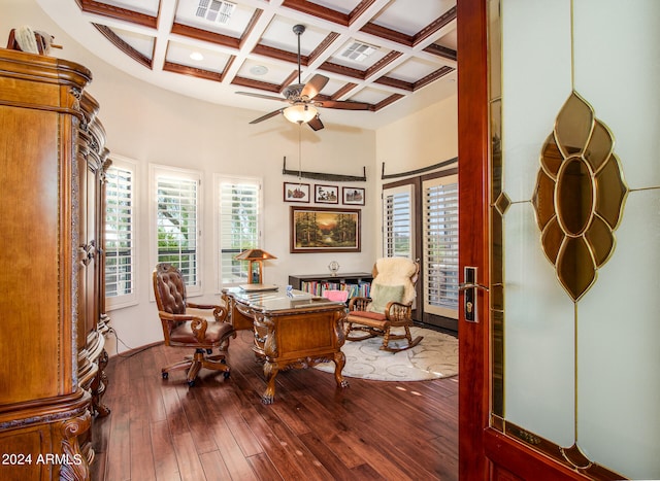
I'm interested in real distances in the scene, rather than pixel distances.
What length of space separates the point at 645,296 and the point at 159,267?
12.9 feet

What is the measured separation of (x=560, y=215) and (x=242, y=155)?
5.41 m

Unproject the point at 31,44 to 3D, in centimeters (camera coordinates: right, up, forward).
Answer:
(-127, 83, 157)

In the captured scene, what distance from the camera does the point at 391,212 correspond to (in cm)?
698

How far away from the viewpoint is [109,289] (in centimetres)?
445

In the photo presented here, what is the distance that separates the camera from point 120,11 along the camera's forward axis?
3631mm

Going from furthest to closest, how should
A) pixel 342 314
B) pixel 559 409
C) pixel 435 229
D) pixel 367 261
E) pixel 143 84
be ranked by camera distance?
pixel 367 261
pixel 435 229
pixel 143 84
pixel 342 314
pixel 559 409

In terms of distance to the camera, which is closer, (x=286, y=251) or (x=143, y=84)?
(x=143, y=84)

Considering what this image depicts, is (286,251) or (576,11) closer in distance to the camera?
(576,11)

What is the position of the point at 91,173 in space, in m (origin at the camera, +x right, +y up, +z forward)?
(-1.51, 0.42, 2.33)

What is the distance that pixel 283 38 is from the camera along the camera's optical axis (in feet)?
13.9

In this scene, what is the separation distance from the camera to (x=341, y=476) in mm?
2170

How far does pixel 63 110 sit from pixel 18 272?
2.19 feet

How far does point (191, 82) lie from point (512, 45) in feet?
15.3

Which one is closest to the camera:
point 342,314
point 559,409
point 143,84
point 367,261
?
point 559,409

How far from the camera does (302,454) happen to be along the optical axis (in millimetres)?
2400

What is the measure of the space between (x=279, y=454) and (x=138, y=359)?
2.84 meters

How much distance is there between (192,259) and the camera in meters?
5.55

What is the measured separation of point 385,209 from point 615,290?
19.6 feet

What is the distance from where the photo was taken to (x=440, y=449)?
8.06ft

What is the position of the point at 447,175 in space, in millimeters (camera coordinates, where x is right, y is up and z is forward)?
(1813, 1006, 5730)

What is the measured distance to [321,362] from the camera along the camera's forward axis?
3471 millimetres

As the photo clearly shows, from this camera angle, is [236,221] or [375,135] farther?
[375,135]
